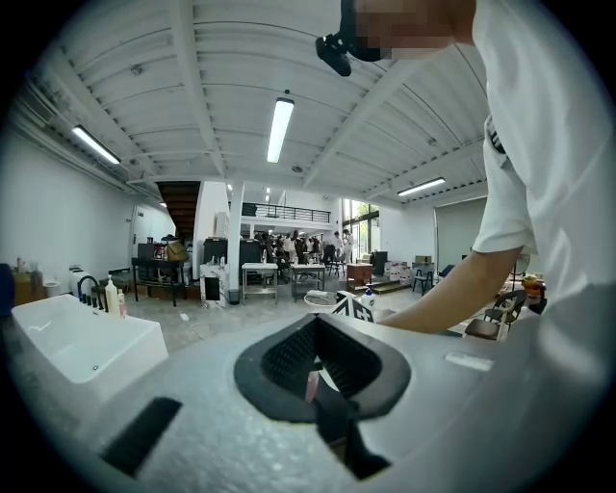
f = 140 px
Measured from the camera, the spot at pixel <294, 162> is 279 cm away.
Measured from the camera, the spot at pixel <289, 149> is 236 cm away.
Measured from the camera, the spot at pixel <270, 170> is 312 cm away.
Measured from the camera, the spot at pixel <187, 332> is 140 cm away.
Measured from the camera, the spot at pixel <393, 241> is 511 cm away.
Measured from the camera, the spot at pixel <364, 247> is 513 cm away.
